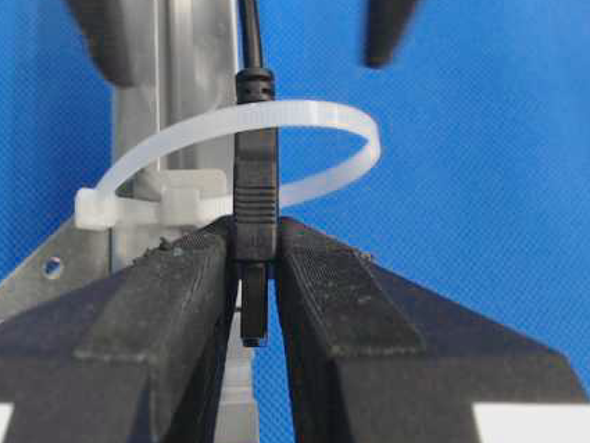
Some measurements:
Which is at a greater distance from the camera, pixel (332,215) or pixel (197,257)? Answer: Pixel (332,215)
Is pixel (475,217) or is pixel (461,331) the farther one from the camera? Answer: Pixel (475,217)
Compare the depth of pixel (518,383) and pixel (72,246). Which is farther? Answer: Pixel (72,246)
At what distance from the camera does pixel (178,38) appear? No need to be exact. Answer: 21 centimetres
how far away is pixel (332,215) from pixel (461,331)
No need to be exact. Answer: 14 centimetres
